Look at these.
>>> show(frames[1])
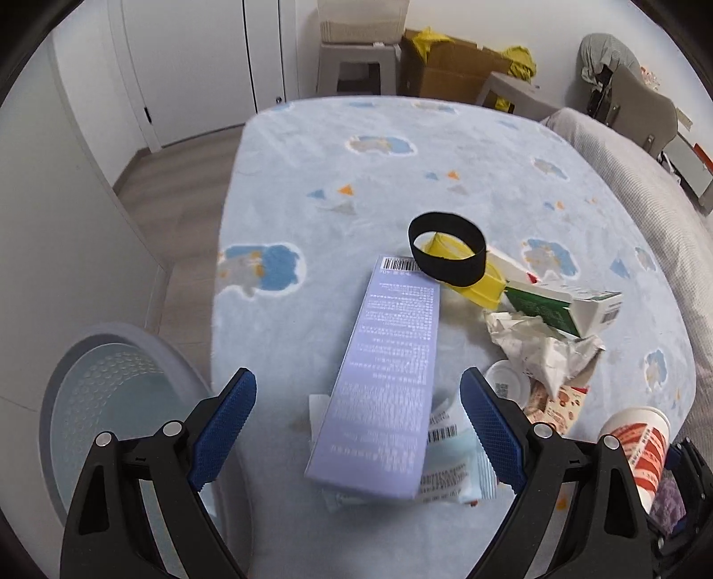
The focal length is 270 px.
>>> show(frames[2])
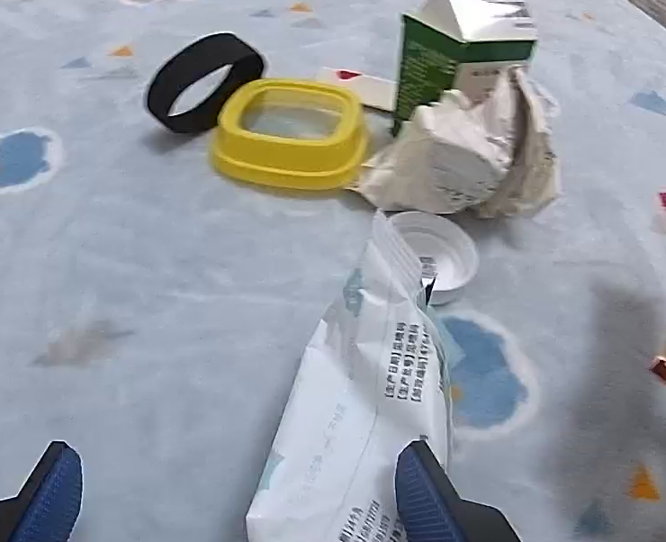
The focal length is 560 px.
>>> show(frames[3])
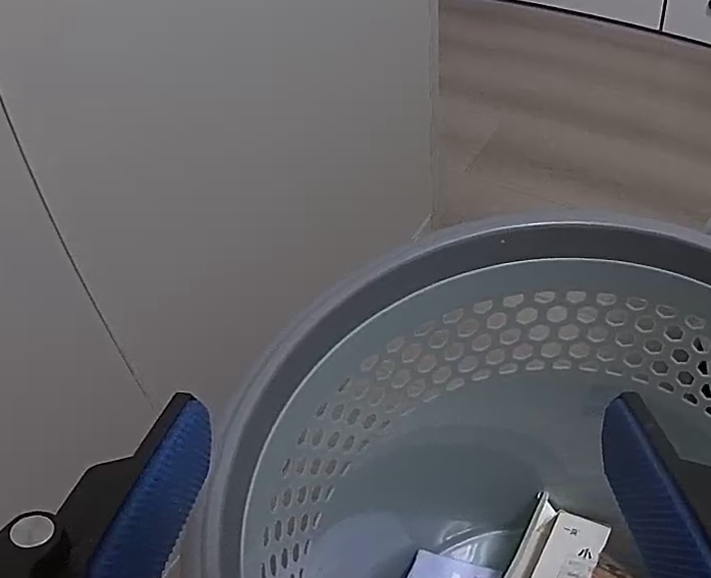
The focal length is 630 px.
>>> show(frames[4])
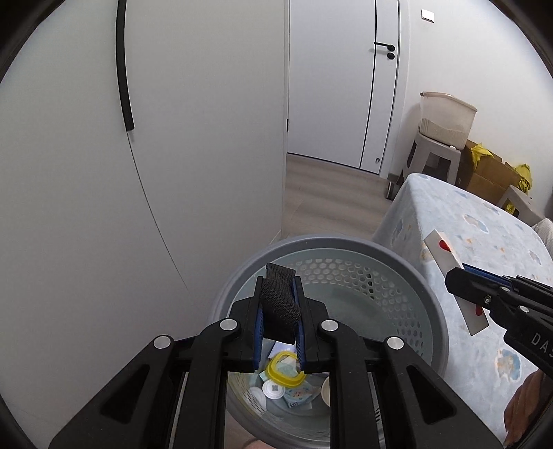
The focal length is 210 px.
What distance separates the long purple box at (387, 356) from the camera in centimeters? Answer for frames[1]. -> It's 12.7 centimetres away.
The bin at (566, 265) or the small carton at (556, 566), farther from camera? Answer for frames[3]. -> The small carton, I'd say.
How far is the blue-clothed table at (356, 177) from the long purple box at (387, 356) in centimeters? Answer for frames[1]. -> The distance is about 21.3 centimetres.
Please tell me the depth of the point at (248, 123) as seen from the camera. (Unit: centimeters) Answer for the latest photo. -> Maybe 45.9 centimetres.
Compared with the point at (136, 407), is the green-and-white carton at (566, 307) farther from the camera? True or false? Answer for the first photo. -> false
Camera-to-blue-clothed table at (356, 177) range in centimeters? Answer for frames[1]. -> About 26.9 centimetres from the camera.
